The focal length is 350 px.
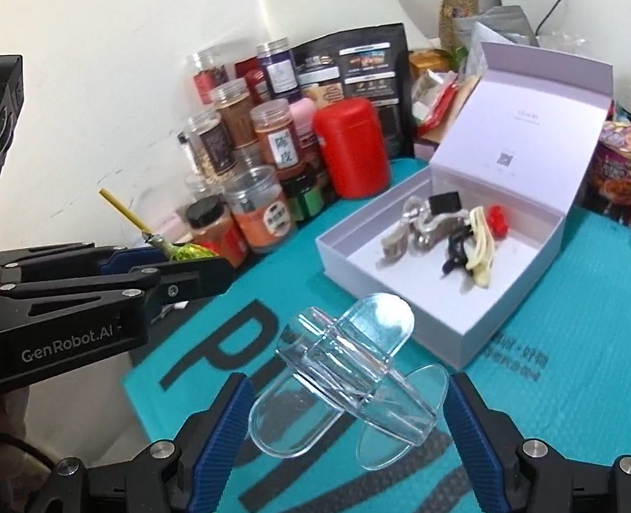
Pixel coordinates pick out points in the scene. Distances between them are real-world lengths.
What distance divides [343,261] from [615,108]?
30.66 inches

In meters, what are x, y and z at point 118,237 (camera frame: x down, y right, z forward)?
(-0.041, -0.362, 0.570)

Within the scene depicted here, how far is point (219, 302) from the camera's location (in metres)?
0.481

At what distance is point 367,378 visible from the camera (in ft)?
0.364

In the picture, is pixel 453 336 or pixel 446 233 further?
pixel 446 233

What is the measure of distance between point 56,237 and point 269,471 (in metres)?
0.527

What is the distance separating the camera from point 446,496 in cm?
22.1

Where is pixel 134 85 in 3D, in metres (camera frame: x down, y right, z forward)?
(-0.294, -0.311, 0.490)

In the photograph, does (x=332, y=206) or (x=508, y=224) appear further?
(x=332, y=206)

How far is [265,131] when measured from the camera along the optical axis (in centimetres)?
49.1

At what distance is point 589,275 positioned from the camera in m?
0.328

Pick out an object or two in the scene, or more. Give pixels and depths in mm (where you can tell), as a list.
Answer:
- clear plastic clip (344, 369)
- box (471, 335): 283 mm
- cup noodle tub (630, 164): 354 mm

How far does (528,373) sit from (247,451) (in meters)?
0.284

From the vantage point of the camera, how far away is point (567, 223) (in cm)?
39.4

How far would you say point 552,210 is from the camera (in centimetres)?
35.0

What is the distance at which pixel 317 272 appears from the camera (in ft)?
1.542

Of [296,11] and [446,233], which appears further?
[296,11]

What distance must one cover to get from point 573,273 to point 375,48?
465 millimetres
